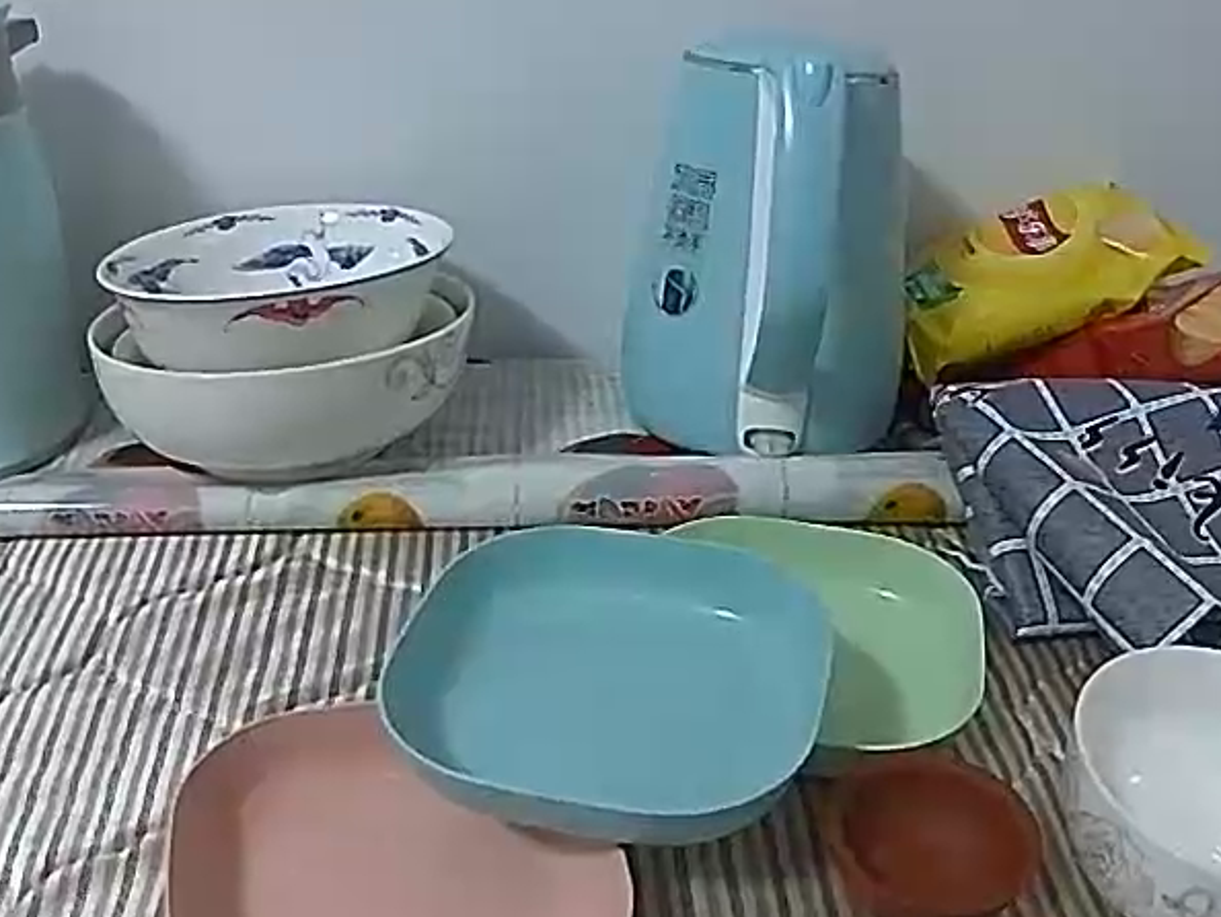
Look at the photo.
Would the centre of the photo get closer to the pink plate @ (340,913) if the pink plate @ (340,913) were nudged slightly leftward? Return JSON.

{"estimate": "no"}

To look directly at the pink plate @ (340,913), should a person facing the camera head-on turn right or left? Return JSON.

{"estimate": "right"}

